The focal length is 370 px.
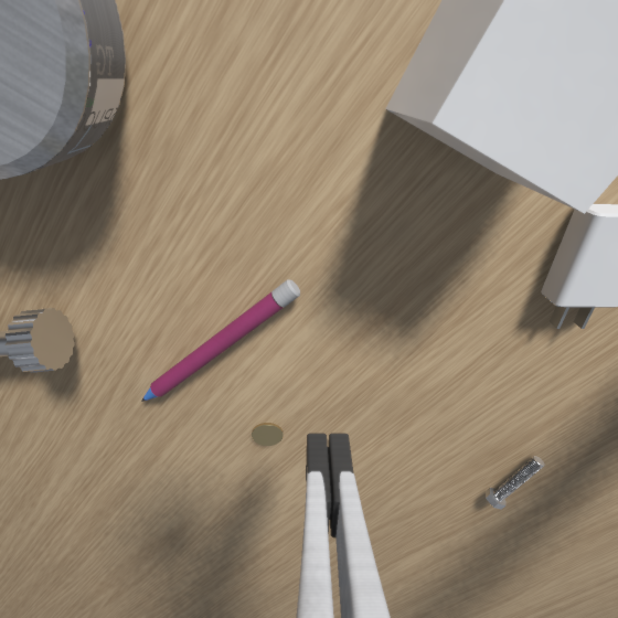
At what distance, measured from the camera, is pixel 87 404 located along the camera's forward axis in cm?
21.2

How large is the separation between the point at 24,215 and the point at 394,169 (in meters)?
0.154

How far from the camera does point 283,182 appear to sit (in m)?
0.152

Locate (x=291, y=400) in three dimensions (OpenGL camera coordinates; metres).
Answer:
(-0.010, -0.053, -0.217)

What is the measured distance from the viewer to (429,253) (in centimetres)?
17.1

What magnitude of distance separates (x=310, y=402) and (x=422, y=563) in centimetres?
22.6

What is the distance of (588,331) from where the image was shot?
199 mm

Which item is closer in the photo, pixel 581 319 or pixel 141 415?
pixel 581 319

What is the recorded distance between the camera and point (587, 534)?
314mm

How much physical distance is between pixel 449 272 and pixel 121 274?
0.502 ft

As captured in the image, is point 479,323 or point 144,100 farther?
point 479,323

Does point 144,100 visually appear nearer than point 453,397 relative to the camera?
Yes

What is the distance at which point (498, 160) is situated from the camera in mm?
99

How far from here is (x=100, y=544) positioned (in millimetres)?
290

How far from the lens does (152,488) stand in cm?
25.5

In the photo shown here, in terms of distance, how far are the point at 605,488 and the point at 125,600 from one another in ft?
1.377

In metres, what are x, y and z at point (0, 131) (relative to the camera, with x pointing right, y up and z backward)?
(-0.089, 0.051, -0.107)

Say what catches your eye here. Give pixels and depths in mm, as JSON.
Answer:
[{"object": "plug", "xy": [585, 265], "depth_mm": 160}, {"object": "bolt", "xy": [38, 340], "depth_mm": 160}, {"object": "pen", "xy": [224, 339], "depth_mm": 181}, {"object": "block", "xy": [522, 91], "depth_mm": 90}, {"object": "coin", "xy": [267, 434], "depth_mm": 228}]
